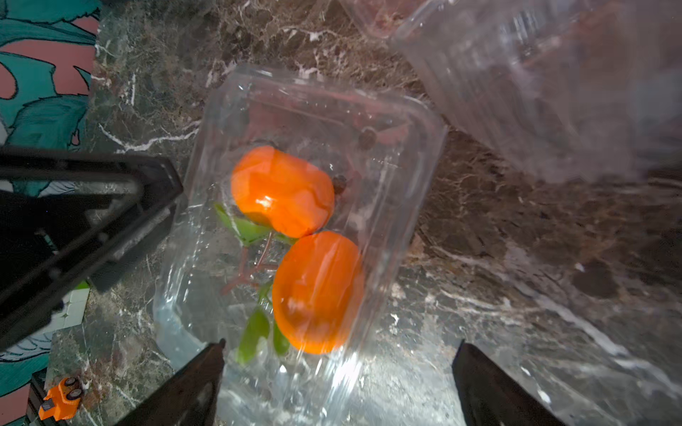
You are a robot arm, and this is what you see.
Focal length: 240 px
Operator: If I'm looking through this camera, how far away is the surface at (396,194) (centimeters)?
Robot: The camera is separated from the surface at (396,194) by 16.1 centimeters.
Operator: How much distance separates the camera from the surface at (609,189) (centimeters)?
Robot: In this image, the depth of the surface at (609,189) is roughly 11.7 centimeters.
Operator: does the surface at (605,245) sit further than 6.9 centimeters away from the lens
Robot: yes
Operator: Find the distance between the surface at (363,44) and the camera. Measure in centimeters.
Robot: In camera coordinates, the surface at (363,44) has a depth of 17.6 centimeters.
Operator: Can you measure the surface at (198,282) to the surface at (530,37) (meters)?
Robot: In the real scene, the surface at (198,282) and the surface at (530,37) are separated by 0.311 meters, point to point.
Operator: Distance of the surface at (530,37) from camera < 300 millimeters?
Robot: yes
